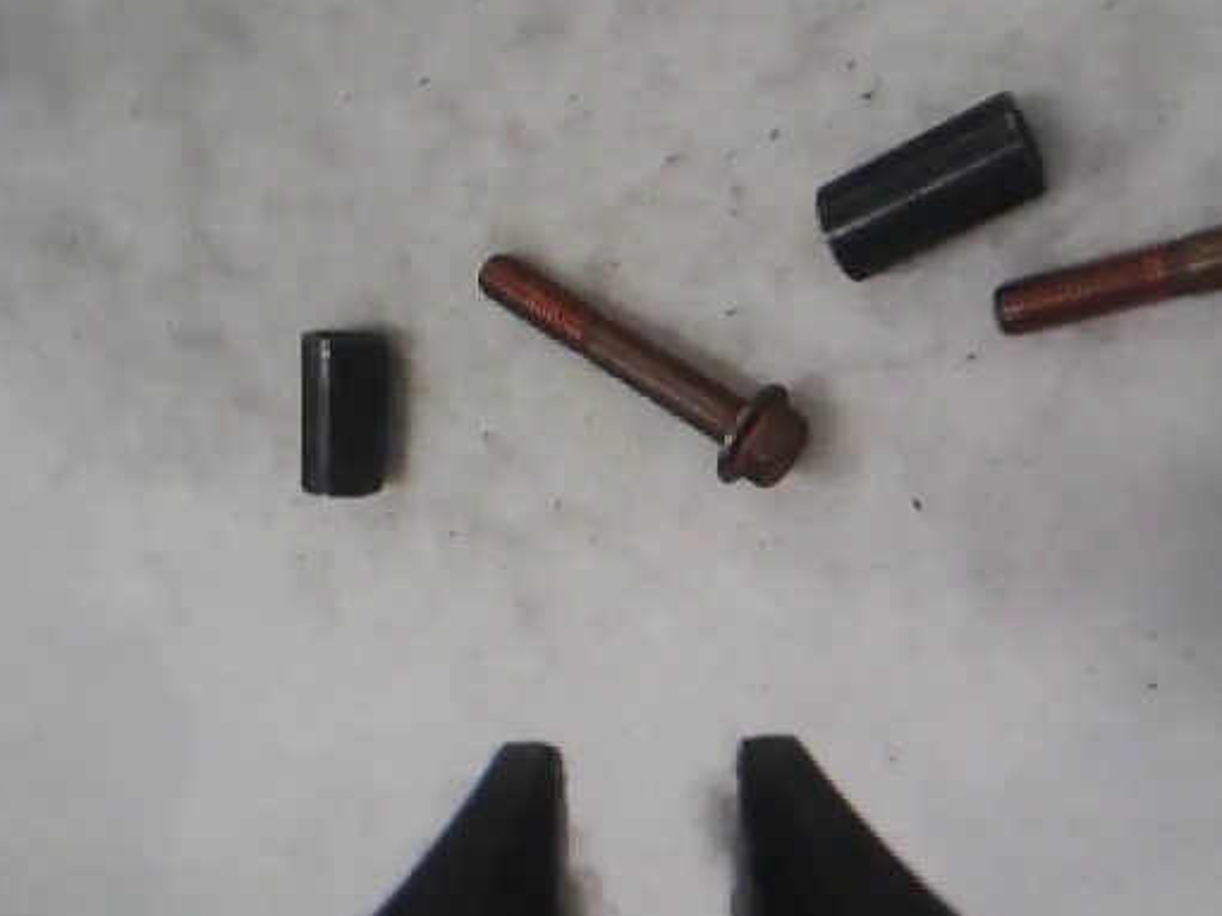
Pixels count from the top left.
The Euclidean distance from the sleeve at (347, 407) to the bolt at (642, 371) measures 7 centimeters.
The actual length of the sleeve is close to 4 centimeters.
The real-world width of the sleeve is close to 2 centimeters.
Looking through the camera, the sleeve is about 25 centimeters away.
